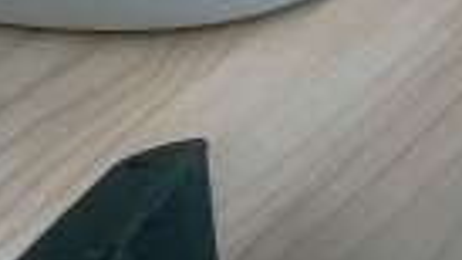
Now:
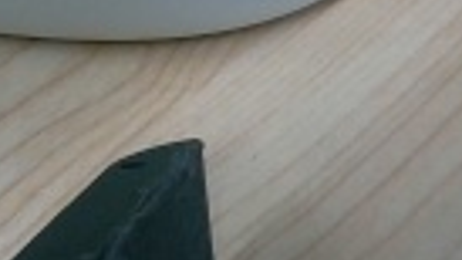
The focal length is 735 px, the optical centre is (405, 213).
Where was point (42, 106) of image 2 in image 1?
[45, 95]
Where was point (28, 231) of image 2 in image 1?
[32, 218]
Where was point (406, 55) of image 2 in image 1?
[406, 46]
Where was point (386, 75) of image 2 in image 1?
[386, 65]
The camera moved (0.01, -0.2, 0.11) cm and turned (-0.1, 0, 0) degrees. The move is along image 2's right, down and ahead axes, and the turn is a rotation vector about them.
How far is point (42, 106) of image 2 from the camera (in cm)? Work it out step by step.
Same point in image 1: (45, 95)
Lens distortion: small
With the camera's turn undone = (45, 95) rotated by (0.1, 0, 0) degrees = (45, 94)
Shift in y = 94 - 106 = -12 px
Pixels from centre = 94 - 213 = -119 px
Depth = (focal length * move down - pixels from centre * move ahead) / shift = (735 * (-0.2) - (-119) * 0.11) / (-12) = (-147 - (-13.09)) / (-12) = -133.91 / (-12) = 11.2 cm
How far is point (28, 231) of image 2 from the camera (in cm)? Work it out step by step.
Same point in image 1: (32, 218)
Lens distortion: small
With the camera's turn undone = (32, 218) rotated by (0.1, 0, 0) degrees = (32, 217)
Shift in y = 217 - 231 = -14 px
Pixels from centre = 217 - 213 = 4 px
Depth = (focal length * move down - pixels from centre * move ahead) / shift = (735 * (-0.2) - 4 * 0.11) / (-14) = (-147 - 0.44) / (-14) = -147.44 / (-14) = 10.5 cm
